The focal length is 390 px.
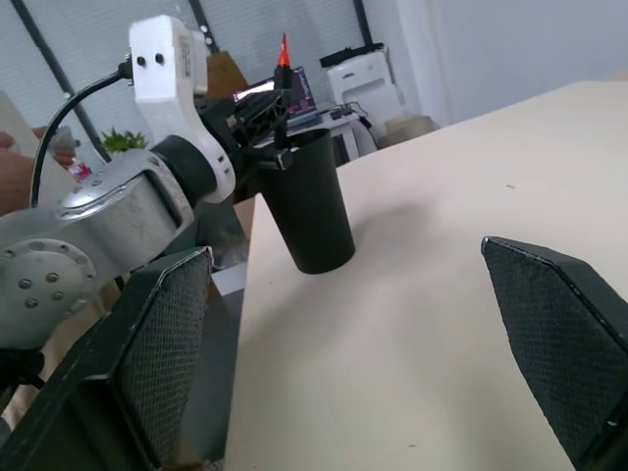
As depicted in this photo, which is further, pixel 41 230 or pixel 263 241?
pixel 263 241

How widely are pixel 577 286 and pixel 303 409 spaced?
0.636 ft

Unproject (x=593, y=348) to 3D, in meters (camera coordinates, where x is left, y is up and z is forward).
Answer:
(-0.047, -0.019, 0.063)

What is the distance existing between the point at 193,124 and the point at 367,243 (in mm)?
207

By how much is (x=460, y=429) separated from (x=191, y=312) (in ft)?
0.517

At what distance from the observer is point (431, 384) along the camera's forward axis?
0.213 metres

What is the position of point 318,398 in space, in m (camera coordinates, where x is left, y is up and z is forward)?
(-0.006, -0.099, 0.233)

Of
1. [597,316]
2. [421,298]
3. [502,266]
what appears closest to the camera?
[597,316]

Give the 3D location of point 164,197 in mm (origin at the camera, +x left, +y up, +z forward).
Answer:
(88, 23, 237)

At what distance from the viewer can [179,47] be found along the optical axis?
0.768ft

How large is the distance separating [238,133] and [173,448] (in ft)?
0.798

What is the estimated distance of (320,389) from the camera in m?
0.239

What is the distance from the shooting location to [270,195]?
0.325 metres

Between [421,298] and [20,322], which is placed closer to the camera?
[20,322]

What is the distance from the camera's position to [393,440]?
192mm

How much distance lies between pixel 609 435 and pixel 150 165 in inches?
9.09

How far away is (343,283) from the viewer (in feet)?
1.108

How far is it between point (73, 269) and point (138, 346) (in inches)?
7.11

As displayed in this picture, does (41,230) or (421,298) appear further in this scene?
(421,298)

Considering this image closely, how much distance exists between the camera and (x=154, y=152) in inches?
9.69

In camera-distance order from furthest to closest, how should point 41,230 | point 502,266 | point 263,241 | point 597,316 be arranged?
1. point 263,241
2. point 41,230
3. point 502,266
4. point 597,316

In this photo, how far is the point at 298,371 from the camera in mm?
259

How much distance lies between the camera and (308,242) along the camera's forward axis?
0.349 meters
